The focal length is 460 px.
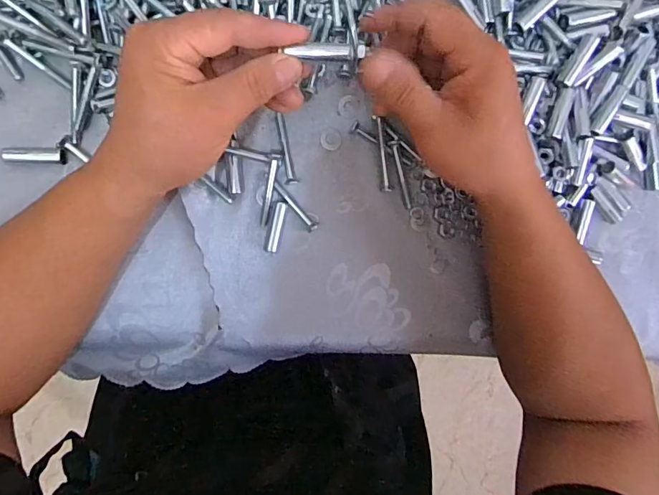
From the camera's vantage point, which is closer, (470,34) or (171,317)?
(470,34)

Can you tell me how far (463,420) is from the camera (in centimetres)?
122.1

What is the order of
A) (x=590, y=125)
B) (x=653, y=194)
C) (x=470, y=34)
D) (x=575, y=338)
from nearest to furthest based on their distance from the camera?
(x=470, y=34), (x=575, y=338), (x=590, y=125), (x=653, y=194)

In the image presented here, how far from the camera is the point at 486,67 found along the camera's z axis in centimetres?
25.9

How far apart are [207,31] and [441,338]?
0.943ft

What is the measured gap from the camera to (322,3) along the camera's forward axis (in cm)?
33.7

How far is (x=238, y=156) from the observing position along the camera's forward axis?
0.345 m

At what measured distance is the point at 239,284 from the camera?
1.185 feet

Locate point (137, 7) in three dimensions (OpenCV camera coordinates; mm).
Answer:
(-129, -160, 310)

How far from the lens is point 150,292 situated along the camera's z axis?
1.164ft

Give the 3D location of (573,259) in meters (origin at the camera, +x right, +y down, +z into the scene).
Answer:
(0.166, 0.008, 0.315)

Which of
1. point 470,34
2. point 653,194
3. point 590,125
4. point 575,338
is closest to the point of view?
point 470,34

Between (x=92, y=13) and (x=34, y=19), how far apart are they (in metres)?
0.043

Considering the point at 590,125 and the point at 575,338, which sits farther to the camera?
the point at 590,125

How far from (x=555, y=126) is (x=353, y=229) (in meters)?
0.173

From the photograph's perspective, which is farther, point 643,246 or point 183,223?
point 643,246

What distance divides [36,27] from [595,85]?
410 millimetres

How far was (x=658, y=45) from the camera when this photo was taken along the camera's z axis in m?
0.356

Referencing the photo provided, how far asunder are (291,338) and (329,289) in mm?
51

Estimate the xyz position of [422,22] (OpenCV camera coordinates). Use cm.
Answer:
(5.4, -12.9, 26.7)

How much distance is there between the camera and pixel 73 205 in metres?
0.271

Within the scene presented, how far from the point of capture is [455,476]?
4.034 feet

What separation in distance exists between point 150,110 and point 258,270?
0.153 m
